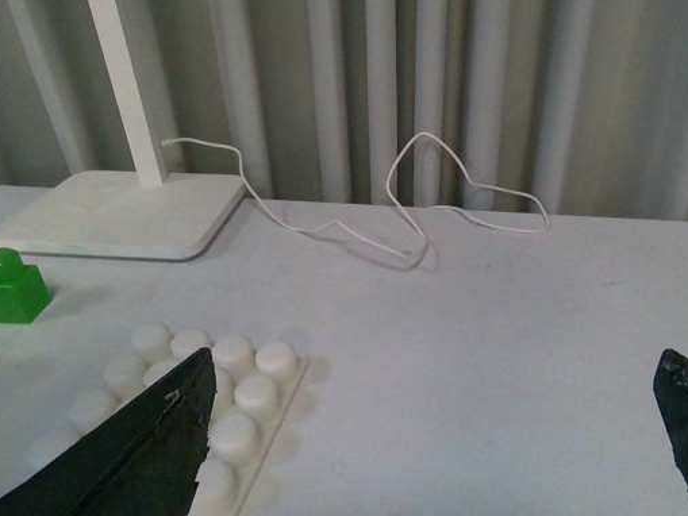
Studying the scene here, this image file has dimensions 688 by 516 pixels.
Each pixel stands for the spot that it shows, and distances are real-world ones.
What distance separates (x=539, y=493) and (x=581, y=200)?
390 millimetres

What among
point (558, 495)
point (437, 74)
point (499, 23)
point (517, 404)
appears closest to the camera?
point (558, 495)

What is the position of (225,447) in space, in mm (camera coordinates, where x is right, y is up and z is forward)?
(-65, -105, 305)

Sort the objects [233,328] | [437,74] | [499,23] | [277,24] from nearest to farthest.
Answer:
[233,328] → [499,23] → [437,74] → [277,24]

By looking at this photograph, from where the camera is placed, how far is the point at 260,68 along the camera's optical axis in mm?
589

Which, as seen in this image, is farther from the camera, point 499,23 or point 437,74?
point 437,74

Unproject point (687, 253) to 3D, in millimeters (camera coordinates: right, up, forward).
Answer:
(319, 4, 477)

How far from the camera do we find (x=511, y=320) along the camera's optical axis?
1.354 feet

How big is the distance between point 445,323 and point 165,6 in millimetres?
448

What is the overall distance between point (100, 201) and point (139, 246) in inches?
4.71

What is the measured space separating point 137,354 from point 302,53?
0.361 metres

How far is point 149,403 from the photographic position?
0.085m

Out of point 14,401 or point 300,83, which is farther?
point 300,83

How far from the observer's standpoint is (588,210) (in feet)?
1.965

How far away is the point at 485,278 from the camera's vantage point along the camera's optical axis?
46.1cm

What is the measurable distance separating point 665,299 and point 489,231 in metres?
0.169

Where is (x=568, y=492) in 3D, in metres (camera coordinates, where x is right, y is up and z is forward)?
(0.124, -0.129, 0.291)

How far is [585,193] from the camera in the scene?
58.7 centimetres

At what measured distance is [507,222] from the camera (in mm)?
541

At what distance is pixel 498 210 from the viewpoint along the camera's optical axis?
0.587m

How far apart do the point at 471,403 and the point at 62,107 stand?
1.908 ft

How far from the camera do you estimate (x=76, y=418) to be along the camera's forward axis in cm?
33.0

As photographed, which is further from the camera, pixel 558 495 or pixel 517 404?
pixel 517 404
